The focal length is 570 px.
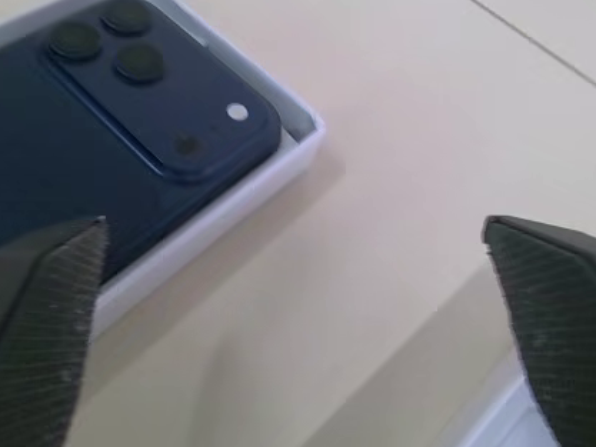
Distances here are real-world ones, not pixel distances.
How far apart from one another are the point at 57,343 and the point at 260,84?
0.129 m

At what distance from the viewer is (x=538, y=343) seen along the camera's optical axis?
0.291 feet

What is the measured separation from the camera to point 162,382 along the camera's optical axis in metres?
0.144

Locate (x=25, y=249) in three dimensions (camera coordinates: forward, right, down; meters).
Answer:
(0.074, -0.037, 0.004)

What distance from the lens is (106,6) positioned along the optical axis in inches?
6.90

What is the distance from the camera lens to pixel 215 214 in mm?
156

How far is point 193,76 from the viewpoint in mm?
170

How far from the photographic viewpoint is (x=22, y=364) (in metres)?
0.063

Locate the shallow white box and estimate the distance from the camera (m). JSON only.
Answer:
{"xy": [302, 130], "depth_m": 0.184}

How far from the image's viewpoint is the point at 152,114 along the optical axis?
0.159m

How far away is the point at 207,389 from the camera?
146 millimetres

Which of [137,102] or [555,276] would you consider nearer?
[555,276]

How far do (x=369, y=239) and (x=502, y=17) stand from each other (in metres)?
0.147

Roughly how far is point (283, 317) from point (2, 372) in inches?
4.24

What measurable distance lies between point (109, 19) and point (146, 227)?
76 mm

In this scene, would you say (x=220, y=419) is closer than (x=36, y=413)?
No

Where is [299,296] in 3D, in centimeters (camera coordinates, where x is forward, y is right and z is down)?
(16.7, 0.0, 2.1)
